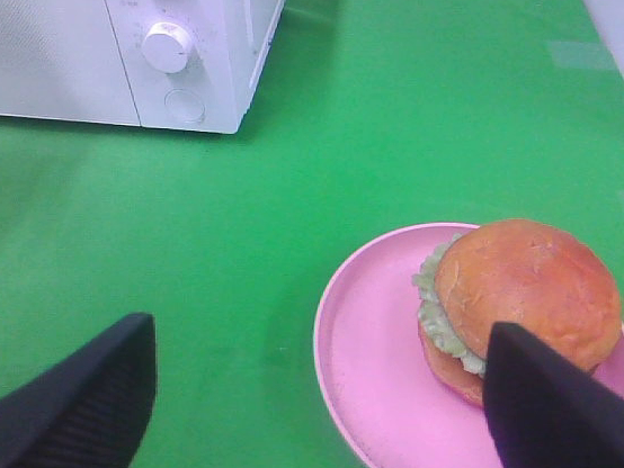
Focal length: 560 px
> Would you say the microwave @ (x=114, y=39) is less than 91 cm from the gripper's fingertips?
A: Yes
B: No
A
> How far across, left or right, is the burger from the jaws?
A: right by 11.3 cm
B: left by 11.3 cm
A
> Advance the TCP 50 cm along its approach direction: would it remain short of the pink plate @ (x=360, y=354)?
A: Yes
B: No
B
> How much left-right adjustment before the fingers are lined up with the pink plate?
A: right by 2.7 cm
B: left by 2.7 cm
A
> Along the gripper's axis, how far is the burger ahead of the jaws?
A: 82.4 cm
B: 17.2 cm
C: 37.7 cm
B
